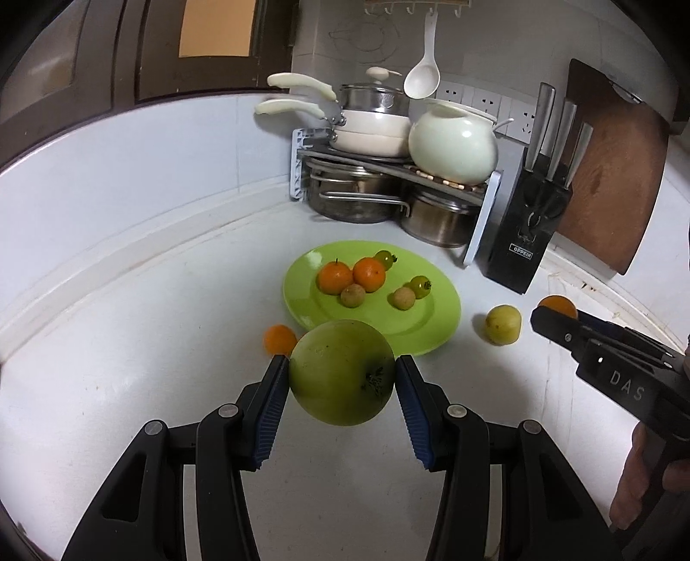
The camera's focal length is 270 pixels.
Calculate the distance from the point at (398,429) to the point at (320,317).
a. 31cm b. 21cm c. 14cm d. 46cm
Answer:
c
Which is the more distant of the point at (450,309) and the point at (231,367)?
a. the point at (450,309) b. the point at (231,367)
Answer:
a
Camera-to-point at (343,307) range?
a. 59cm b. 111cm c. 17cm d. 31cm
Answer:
d
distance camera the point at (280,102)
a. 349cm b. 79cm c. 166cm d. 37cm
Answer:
d
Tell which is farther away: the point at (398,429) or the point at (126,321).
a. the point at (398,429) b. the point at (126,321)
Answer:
b
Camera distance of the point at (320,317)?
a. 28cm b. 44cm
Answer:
a
